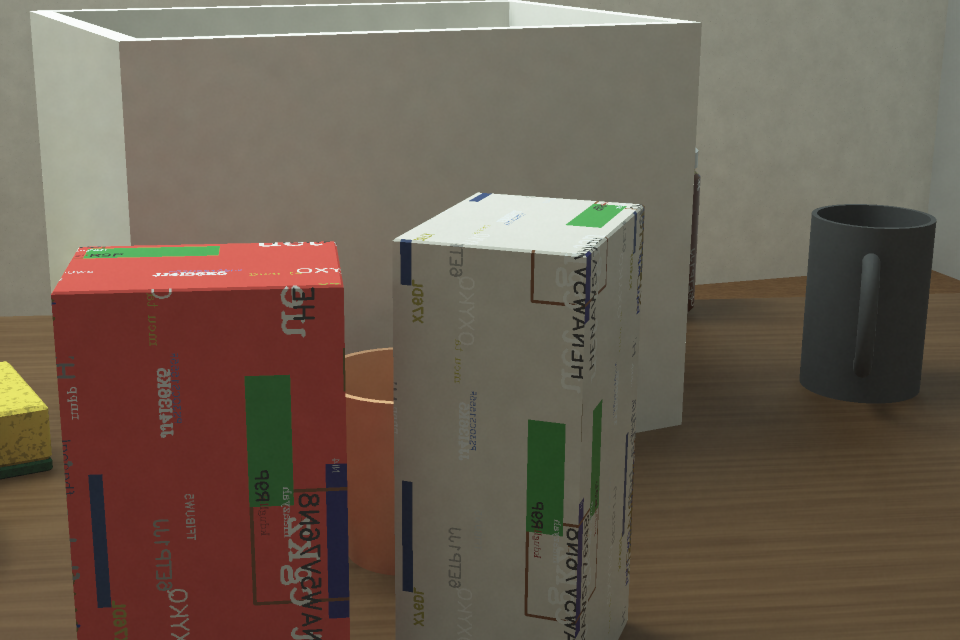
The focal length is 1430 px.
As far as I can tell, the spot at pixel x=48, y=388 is 846 millimetres from the camera.
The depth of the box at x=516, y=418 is 470 millimetres.
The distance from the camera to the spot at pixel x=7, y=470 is 710 millimetres.
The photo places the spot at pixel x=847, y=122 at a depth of 3846 millimetres.
